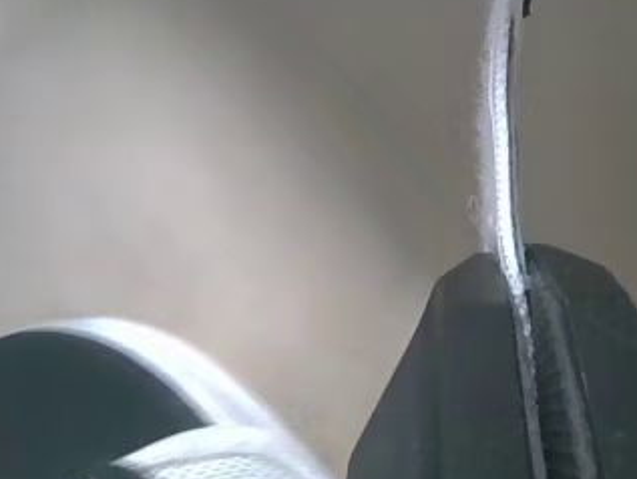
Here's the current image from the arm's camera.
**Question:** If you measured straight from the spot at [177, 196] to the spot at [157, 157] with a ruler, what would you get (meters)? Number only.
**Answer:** 0.011

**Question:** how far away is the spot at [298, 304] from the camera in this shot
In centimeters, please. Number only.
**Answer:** 16.1

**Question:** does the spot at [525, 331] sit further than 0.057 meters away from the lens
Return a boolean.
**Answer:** true

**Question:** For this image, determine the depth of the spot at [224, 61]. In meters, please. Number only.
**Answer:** 0.187

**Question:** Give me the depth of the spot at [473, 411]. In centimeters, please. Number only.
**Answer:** 6.3

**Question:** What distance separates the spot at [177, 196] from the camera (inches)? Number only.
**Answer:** 7.1

